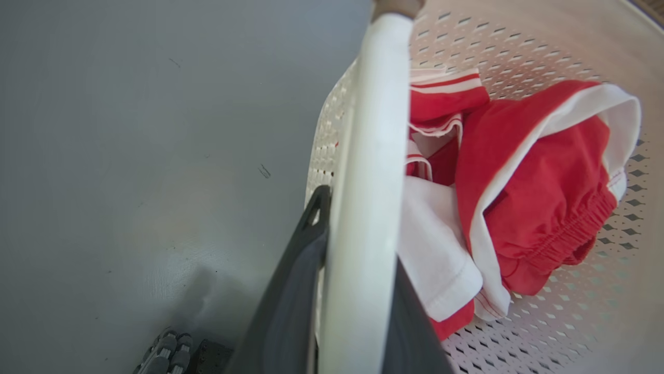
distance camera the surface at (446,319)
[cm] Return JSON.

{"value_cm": 15}

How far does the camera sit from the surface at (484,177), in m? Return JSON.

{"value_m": 0.15}

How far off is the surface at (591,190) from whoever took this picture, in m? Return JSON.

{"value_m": 0.14}

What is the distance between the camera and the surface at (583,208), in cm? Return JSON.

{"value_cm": 14}

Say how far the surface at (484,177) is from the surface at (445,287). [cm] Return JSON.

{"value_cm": 7}

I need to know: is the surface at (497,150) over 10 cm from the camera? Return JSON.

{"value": true}

